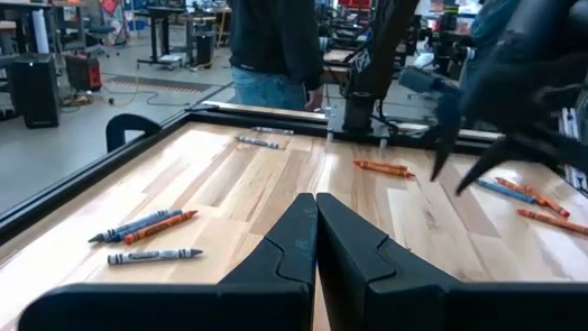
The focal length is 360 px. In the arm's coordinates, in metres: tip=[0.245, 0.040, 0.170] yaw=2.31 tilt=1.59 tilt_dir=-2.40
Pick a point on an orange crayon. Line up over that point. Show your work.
Orange crayon: at (153, 229)
Where the gripper would land: below the picture
Gap right in the picture ≈ -0.150 m
Gap up in the picture ≈ 0.263 m
Picture right, in the arm's axes = (cos(yaw), sin(yaw)) = (cos(2.31), sin(2.31)) = (-0.674, 0.739)
Picture up, in the arm's axes = (-sin(yaw), cos(yaw)) = (-0.739, -0.674)
Move = gap right * picture right + gap up * picture up = -0.150 * (-0.674, 0.739) + 0.263 * (-0.739, -0.674) = (-0.093, -0.288) m
Target = tip + move = (0.245, 0.040) + (-0.093, -0.288) = (0.152, -0.248) m
Length of the move = sqrt((-0.093)^2 + (-0.288)^2) = 0.303 m
Lined up before the move (within 0.02 m)? 0.303 >= 0.02, so no
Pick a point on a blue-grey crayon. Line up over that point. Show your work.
Blue-grey crayon: at (113, 236)
Where the gripper would land: below the picture
Gap right in the picture ≈ -0.185 m
Gap up in the picture ≈ 0.242 m
Picture right, in the arm's axes = (cos(yaw), sin(yaw)) = (cos(2.31), sin(2.31)) = (-0.674, 0.739)
Picture up, in the arm's axes = (-sin(yaw), cos(yaw)) = (-0.739, -0.674)
Move = gap right * picture right + gap up * picture up = -0.185 * (-0.674, 0.739) + 0.242 * (-0.739, -0.674) = (-0.054, -0.300) m
Target = tip + move = (0.245, 0.040) + (-0.054, -0.300) = (0.191, -0.260) m
Length of the move = sqrt((-0.054)^2 + (-0.300)^2) = 0.305 m
Lined up before the move (within 0.02 m)? 0.305 >= 0.02, so no
